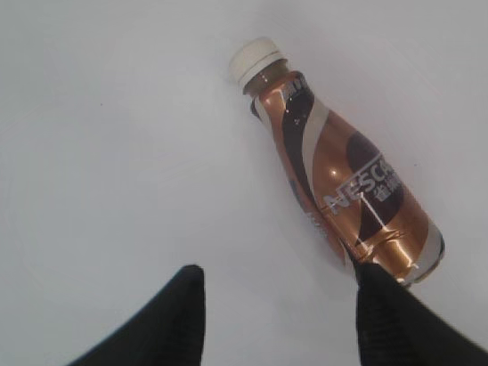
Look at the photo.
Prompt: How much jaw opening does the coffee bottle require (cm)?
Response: Roughly 5.2 centimetres.

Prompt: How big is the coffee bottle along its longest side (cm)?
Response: Roughly 16.3 centimetres.

